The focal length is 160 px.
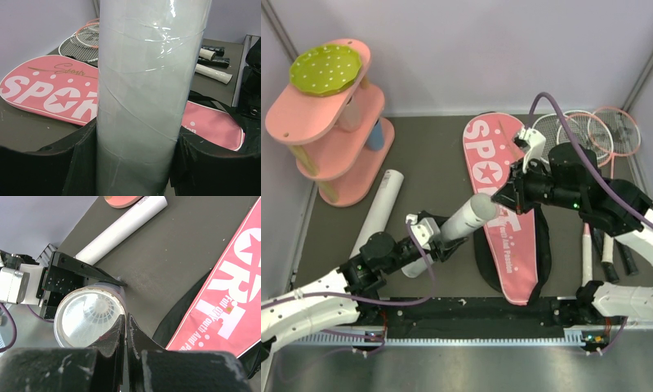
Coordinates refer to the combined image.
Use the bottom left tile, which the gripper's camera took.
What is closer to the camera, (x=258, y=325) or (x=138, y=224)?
(x=258, y=325)

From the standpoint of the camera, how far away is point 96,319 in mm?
169

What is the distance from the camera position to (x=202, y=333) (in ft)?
1.298

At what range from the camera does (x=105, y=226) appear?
2.033ft

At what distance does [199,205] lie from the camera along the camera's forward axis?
48.6 cm

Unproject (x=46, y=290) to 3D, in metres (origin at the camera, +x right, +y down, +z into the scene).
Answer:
(-0.125, -0.008, 0.237)

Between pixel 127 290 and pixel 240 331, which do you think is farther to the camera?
pixel 127 290

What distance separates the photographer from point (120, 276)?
1.805ft

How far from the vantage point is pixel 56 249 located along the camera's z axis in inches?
29.23

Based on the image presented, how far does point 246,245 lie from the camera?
0.393 meters

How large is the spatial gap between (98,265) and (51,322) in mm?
293

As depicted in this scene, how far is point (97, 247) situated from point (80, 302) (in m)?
0.421

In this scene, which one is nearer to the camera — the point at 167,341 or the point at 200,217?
the point at 167,341

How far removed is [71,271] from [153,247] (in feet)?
1.120

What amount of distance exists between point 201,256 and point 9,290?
45.2 centimetres

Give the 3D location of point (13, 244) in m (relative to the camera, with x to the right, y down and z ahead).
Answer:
(-0.476, -0.208, 0.644)

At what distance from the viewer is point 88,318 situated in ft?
0.555
